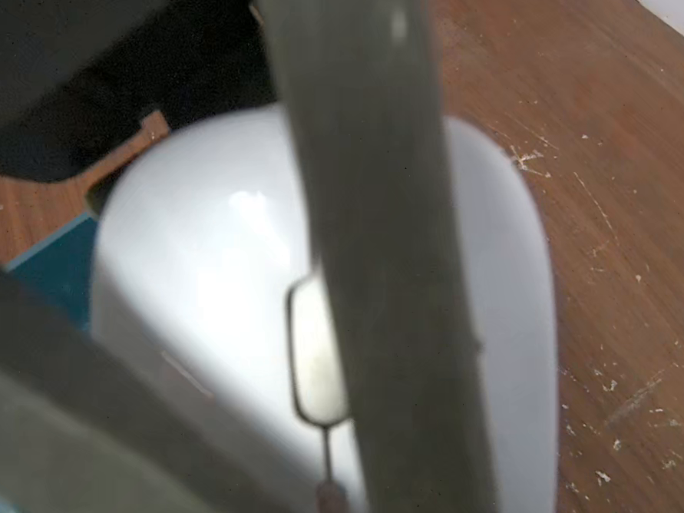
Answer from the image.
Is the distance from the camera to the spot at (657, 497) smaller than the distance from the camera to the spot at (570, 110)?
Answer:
Yep.
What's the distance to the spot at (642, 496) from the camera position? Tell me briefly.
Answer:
The estimated depth of the spot at (642, 496) from the camera is 27.9 cm.
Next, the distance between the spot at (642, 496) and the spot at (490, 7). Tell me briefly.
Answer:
The real-world distance between the spot at (642, 496) and the spot at (490, 7) is approximately 45.3 cm.
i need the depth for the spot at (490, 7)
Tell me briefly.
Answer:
Seen from the camera, the spot at (490, 7) lies at a depth of 54.8 cm.
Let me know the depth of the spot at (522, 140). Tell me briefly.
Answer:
The spot at (522, 140) is at a depth of 43.5 cm.
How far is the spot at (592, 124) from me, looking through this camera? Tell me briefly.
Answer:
The camera is separated from the spot at (592, 124) by 45.5 cm.
